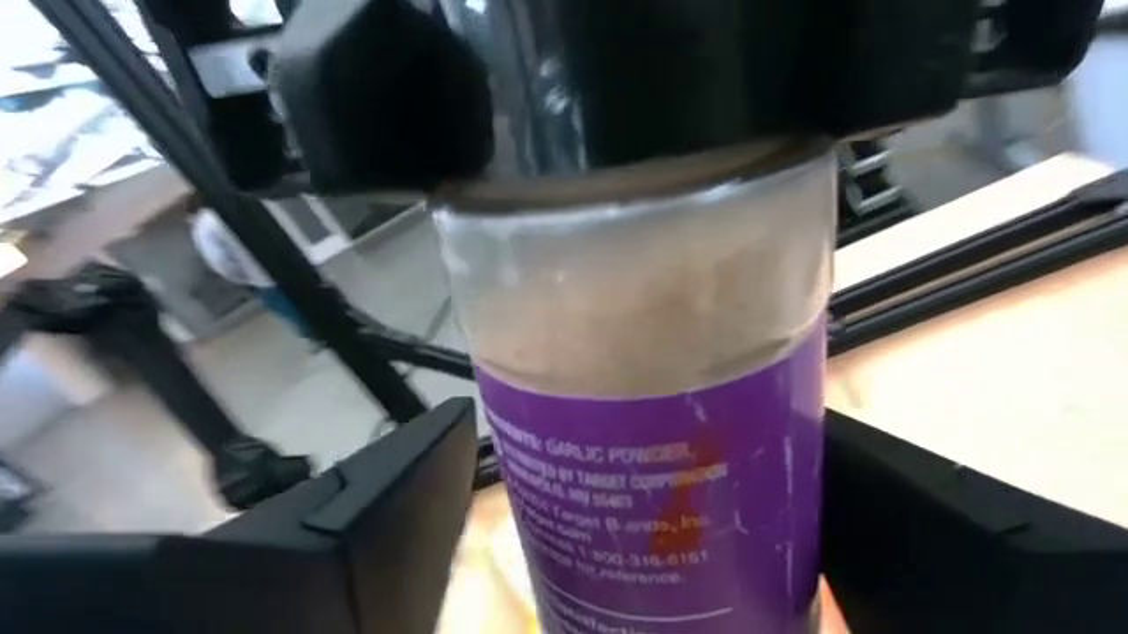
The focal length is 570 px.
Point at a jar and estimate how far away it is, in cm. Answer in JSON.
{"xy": [653, 423], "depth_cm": 5.6}
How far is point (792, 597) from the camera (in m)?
0.075
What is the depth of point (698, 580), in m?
0.064
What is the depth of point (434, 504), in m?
0.082
